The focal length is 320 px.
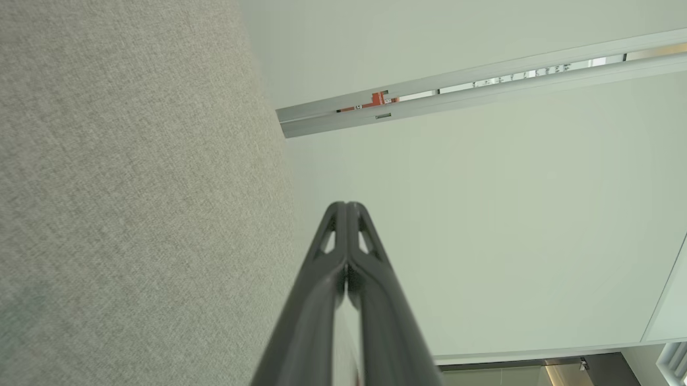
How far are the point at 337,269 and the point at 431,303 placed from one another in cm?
107.0

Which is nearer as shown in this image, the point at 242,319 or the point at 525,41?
the point at 242,319

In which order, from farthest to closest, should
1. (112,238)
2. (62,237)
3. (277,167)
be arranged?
(277,167) → (112,238) → (62,237)

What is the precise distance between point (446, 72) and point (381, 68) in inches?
5.31

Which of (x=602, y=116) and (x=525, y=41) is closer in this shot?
(x=525, y=41)

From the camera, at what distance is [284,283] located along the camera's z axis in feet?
1.102

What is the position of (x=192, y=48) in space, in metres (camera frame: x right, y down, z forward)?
(-0.115, -0.111, 0.239)

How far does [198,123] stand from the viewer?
233 mm

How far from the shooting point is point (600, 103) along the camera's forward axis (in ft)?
2.182

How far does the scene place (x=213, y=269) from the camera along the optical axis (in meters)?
0.227

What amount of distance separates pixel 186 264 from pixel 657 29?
2.833 feet

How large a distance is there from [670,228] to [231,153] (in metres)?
1.102

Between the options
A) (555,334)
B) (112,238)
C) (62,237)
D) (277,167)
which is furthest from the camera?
(555,334)

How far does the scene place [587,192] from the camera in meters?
0.779

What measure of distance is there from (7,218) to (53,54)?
0.254 feet

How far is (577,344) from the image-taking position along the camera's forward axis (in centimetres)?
110.4

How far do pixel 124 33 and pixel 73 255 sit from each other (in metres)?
0.128

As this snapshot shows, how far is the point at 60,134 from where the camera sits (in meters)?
0.137

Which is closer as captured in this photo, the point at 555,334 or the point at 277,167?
the point at 277,167

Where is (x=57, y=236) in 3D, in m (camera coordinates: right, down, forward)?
(-0.124, 0.019, 0.131)

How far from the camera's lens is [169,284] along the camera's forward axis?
187 mm

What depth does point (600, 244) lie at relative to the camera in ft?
2.818

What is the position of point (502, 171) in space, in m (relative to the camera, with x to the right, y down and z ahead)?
(0.382, -0.053, 0.773)
